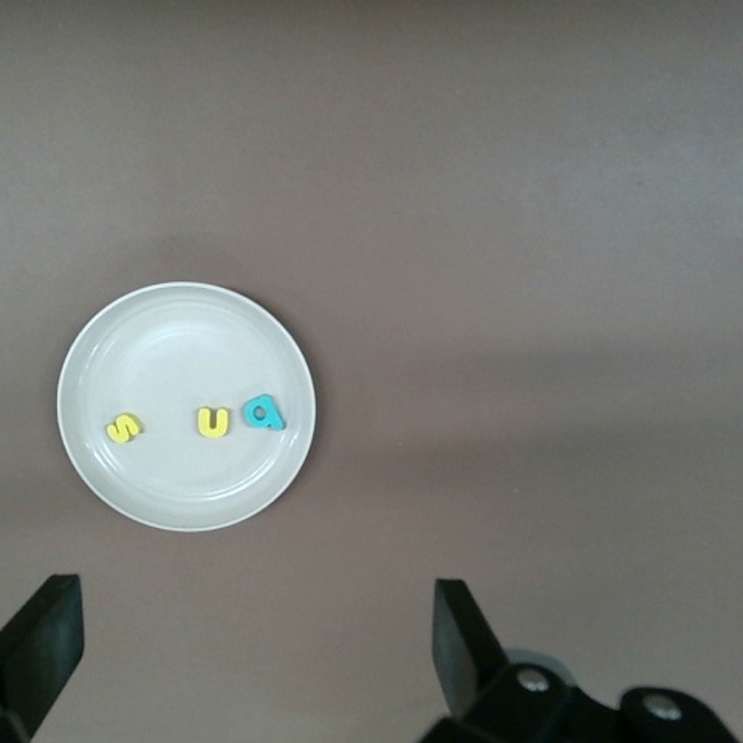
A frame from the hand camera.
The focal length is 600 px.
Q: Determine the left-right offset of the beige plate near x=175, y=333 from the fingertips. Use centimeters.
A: Left: 8.7 centimeters.
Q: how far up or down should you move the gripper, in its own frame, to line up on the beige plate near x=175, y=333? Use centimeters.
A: Up: 5.5 centimeters.
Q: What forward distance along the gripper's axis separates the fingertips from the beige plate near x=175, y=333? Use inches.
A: ~12.6 inches.
